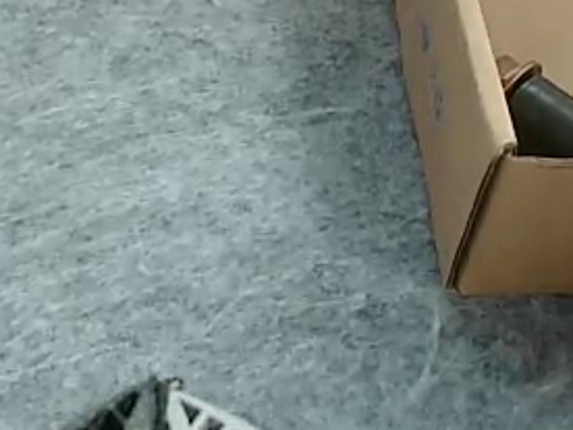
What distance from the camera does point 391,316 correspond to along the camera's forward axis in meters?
0.218

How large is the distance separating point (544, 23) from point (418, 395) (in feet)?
0.413

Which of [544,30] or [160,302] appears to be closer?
[160,302]

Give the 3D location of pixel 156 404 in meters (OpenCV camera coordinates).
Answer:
(-0.018, 0.026, 0.126)

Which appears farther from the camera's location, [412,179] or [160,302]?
[412,179]

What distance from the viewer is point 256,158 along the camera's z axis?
0.247 m

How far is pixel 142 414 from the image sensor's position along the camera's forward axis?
0.122m

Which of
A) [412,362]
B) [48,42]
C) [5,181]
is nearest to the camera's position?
[412,362]

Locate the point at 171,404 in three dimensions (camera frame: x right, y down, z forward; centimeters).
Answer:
(-1.5, 2.5, 12.4)

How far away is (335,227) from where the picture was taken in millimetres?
234

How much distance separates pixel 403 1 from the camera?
10.62 inches

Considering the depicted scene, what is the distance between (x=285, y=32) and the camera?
27.7 centimetres

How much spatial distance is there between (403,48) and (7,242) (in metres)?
0.122

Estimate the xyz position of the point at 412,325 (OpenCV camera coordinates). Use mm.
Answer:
(29, 25, 217)

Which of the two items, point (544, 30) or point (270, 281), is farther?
point (544, 30)

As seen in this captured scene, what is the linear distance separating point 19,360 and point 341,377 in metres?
0.073

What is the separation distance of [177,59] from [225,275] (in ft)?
0.249

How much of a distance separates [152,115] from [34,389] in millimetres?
86

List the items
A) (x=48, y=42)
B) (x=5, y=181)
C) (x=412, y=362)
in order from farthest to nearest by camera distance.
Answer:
(x=48, y=42) → (x=5, y=181) → (x=412, y=362)

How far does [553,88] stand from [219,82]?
3.47 inches

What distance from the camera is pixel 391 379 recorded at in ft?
0.683

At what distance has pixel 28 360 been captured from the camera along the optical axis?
0.681ft

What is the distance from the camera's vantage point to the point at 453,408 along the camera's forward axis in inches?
8.06
